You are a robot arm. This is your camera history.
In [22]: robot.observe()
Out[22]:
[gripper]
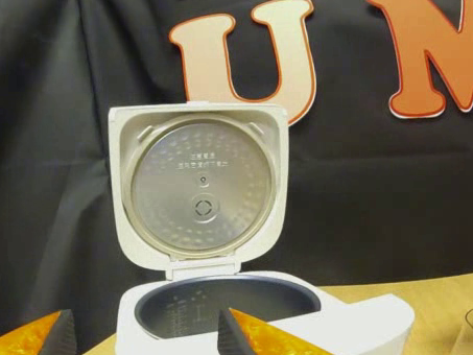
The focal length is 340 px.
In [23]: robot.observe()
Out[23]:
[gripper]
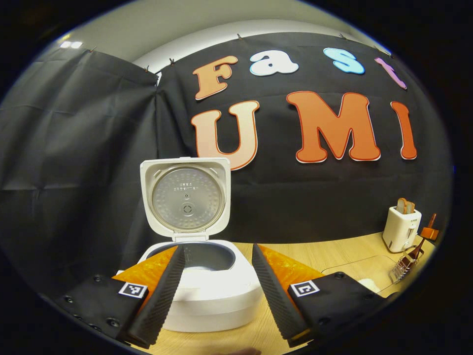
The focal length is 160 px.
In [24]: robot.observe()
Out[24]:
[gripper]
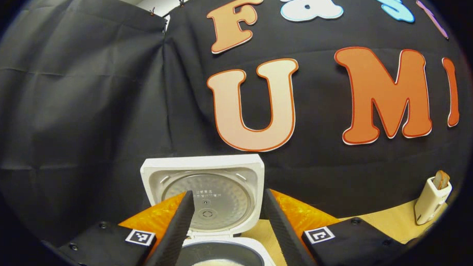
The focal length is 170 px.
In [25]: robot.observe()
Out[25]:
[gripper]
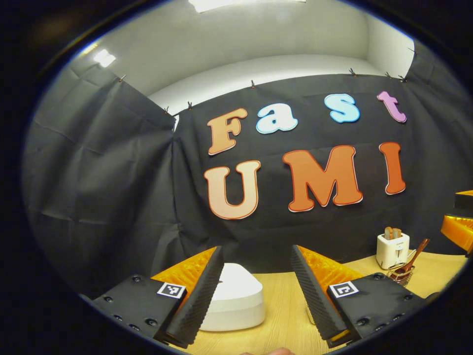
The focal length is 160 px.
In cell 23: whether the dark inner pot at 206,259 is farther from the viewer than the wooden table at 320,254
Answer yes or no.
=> no
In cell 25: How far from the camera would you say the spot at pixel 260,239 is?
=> around 39.0 centimeters
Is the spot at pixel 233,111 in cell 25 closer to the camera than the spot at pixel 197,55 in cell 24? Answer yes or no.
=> yes
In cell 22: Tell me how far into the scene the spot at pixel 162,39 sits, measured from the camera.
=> around 78.7 centimeters
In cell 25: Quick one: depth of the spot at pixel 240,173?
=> around 47.0 centimeters
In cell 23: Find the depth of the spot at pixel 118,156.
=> around 62.4 centimeters
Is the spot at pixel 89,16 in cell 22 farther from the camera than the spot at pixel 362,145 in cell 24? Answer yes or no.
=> yes
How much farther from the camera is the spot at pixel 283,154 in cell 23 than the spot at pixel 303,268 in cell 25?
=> 45.9 centimeters
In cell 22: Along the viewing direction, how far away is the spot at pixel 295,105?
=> around 63.2 centimeters
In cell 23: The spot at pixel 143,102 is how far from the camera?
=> around 80.3 centimeters
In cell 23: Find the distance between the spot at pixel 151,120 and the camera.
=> around 84.5 centimeters
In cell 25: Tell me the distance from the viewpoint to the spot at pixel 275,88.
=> around 50.6 centimeters
